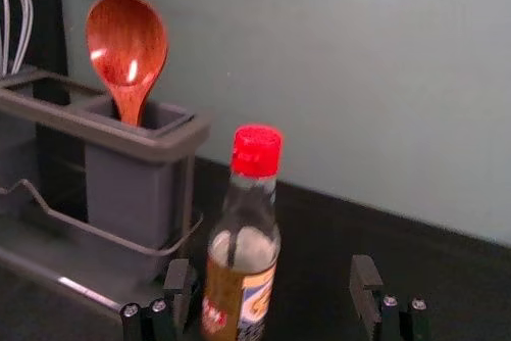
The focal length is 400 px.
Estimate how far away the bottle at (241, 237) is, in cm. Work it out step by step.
Real size ≈ 4.6 cm
Edge pixels: (210, 232), (280, 244)
Apparent size = √((280 − 210)² + (244 − 232)²) = 71 px
Depth = focal length × real size / apparent size = 400 × 4.6 / 71 = 25.9 cm
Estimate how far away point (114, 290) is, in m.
0.33
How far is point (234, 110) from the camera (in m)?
0.86
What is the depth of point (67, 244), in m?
0.37
